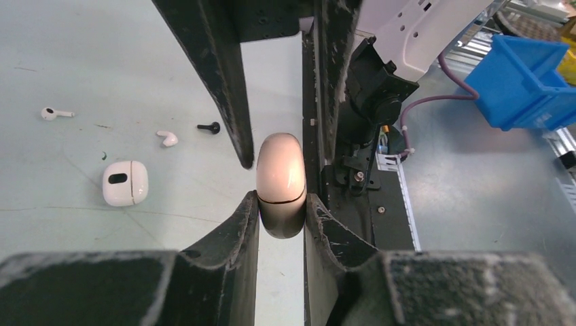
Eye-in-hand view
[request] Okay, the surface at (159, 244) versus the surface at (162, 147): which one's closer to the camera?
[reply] The surface at (159, 244).
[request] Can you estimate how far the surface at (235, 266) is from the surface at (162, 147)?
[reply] About 35 centimetres.
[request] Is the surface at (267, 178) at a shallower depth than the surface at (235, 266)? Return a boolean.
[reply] False
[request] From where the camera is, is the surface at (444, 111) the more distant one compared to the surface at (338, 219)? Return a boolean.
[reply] True
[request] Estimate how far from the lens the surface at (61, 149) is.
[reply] About 34 centimetres.
